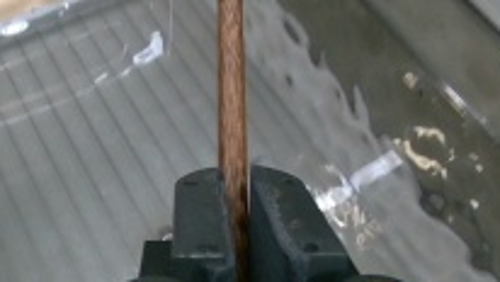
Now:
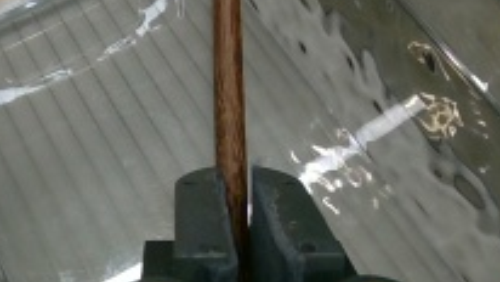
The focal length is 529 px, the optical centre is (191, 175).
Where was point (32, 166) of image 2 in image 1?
[5, 192]
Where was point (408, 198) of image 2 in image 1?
[397, 235]
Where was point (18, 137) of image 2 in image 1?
out of view
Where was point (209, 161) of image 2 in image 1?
hidden
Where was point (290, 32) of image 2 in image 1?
[276, 66]
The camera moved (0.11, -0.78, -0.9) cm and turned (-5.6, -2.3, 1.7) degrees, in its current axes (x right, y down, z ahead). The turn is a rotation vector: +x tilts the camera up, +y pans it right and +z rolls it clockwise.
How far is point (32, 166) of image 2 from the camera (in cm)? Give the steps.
In image 1: (5, 192)
Lens distortion: small
With the camera's turn undone = (5, 192) rotated by (5.6, 2.3, -1.7) degrees = (28, 145)
Disparity in y = 145 - 166 = -21 px
Pixels from centre = 145 - 175 = -30 px
Depth = (focal length × move down - pixels from centre × move ahead) / disparity = (529 × (-0.78) - (-30) × (-0.9)) / (-21) = (-412.62 - 27) / (-21) = -439.62 / (-21) = 20.9 cm
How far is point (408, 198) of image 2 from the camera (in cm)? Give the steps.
In image 1: (397, 235)
Lens distortion: small
With the camera's turn undone = (397, 235) rotated by (5.6, 2.3, -1.7) degrees = (422, 177)
Disparity in y = 177 - 198 = -21 px
Pixels from centre = 177 - 175 = 2 px
Depth = (focal length × move down - pixels from centre × move ahead) / disparity = (529 × (-0.78) - 2 × (-0.9)) / (-21) = (-412.62 - (-1.8)) / (-21) = -410.82 / (-21) = 19.6 cm
